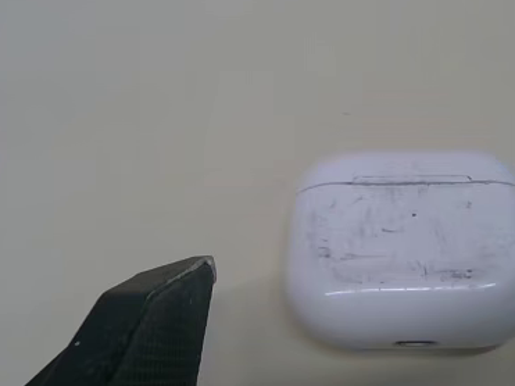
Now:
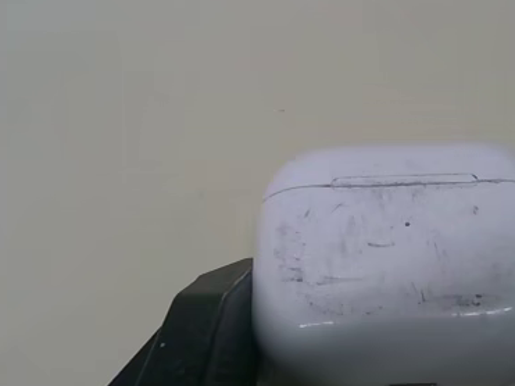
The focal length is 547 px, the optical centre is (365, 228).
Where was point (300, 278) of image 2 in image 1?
[327, 254]
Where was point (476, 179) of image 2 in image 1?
[470, 180]
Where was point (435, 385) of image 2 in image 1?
[435, 345]
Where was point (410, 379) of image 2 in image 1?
[414, 339]
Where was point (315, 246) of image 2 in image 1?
[341, 230]
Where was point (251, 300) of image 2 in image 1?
[285, 274]
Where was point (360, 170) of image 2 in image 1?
[377, 171]
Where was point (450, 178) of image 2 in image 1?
[451, 179]
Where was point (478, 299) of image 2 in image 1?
[469, 273]
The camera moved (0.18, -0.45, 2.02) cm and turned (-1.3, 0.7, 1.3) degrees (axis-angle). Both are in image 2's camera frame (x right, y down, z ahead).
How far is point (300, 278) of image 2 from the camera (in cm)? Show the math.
In image 1: (327, 254)
Lens distortion: small
Corrected for the turn = (327, 254) rotated by (1.3, -0.7, -1.3) degrees = (321, 243)
Shift in y = 243 − 278 = -35 px
Pixels from centre = 243 − 228 = 15 px
Depth = (focal length × move down − pixels from centre × move ahead) / shift = (547 × (-0.45) − 15 × 2.02) / (-35) = (-246.15 − 30.3) / (-35) = -276.45 / (-35) = 7.9 cm
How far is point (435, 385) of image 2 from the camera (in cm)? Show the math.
In image 1: (435, 345)
Lens distortion: small
Corrected for the turn = (435, 345) rotated by (1.3, -0.7, -1.3) degrees = (430, 330)
Shift in y = 330 − 385 = -55 px
Pixels from centre = 330 − 228 = 102 px
Depth = (focal length × move down − pixels from centre × move ahead) / shift = (547 × (-0.45) − 102 × 2.02) / (-55) = (-246.15 − 206.04) / (-55) = -452.19 / (-55) = 8.2 cm
